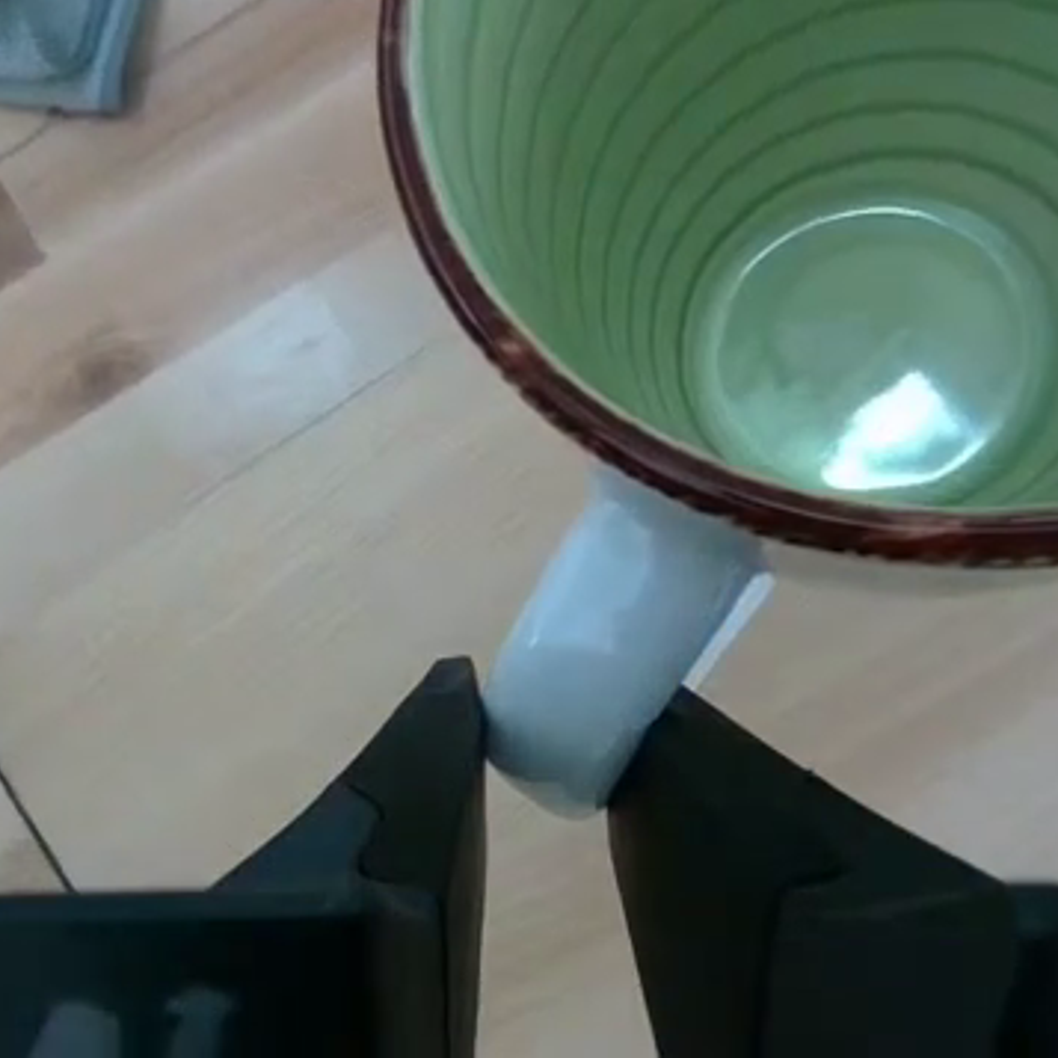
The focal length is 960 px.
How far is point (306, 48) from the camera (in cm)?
27.3
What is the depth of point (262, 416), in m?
0.265
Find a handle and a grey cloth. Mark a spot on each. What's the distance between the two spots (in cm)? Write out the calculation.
Handle: at (656, 585), depth ≈ 8.2 cm
Grey cloth: at (22, 48), depth ≈ 25.2 cm
Difference in the image plane ≈ 18.7 cm
Depth difference = 25.2 - 8.2 = 17.0 cm
Total distance = sqrt(difference in the image plane^2 + depth difference^2) = sqrt(18.7^2 + 17.0^2) = 25.3 cm
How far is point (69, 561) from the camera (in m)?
0.262
